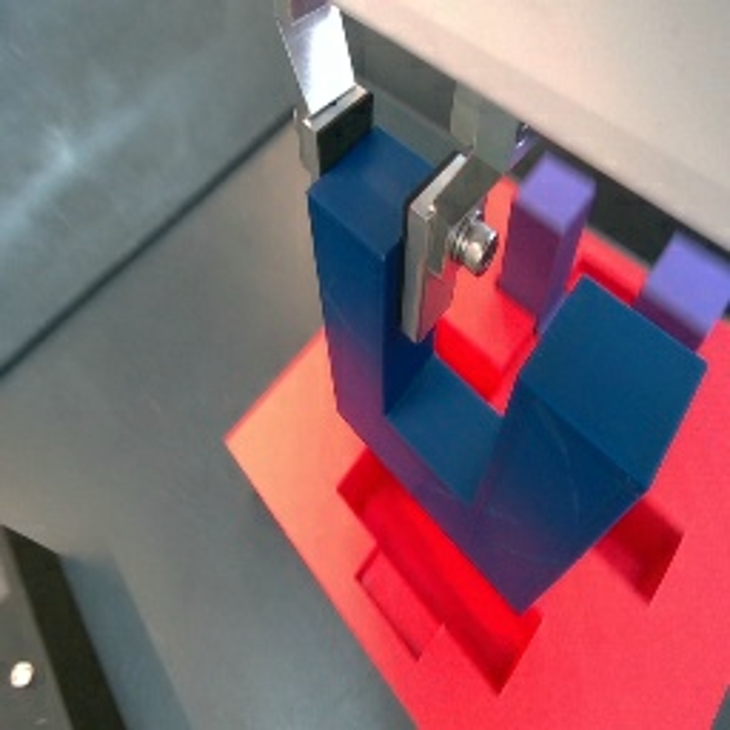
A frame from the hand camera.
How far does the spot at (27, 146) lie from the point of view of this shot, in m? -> 0.369 metres.
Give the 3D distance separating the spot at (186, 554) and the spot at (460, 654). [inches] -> It comes to 7.1 inches.
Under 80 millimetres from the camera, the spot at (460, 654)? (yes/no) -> no
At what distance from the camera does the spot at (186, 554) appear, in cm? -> The depth is 28.7 centimetres.
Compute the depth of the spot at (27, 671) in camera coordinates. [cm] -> The spot at (27, 671) sits about 25.7 centimetres away.
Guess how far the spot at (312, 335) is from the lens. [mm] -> Roughly 346 millimetres from the viewpoint.
